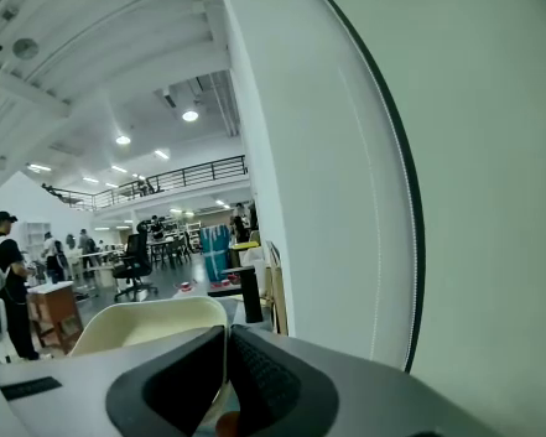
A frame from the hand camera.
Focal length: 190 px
I'd like to know the distance between pixel (349,280) and pixel (329,130). Measure in cm. Digits only.

25

Camera distance of pixel (329,130), in cm? Digits only.

30

Estimate the distance between the camera and pixel (349,280). Measure in cm. Digits only.

30

Which is further off, pixel (353,242) or pixel (110,99)?

pixel (110,99)

What's the distance to pixel (281,177) from the camera position, in cm? Digits only.

29

How far is pixel (322,285) from pixel (281,177), in cm? Digits only.

18

How far back from the lens is pixel (322,285), in cm? Digits only.

30

